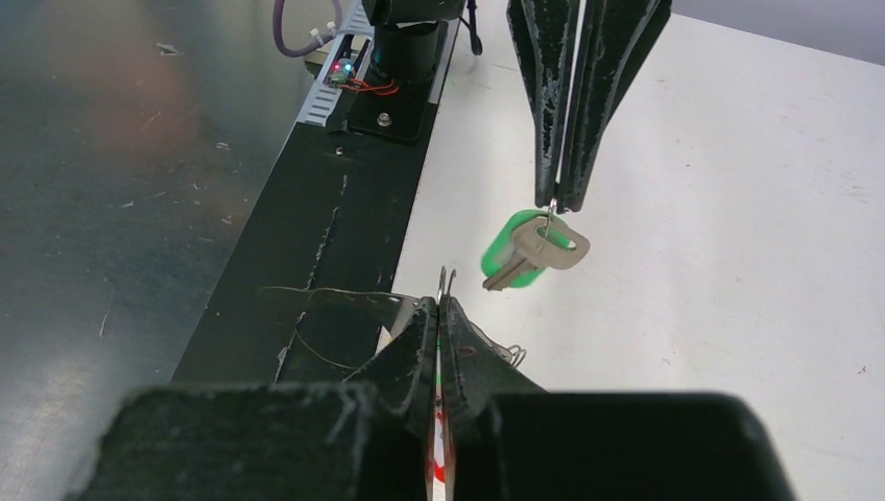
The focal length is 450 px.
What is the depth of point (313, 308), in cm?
33.6
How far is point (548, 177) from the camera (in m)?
0.130
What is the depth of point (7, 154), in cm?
36.3
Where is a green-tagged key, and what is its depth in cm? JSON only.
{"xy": [535, 244], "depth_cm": 14.3}
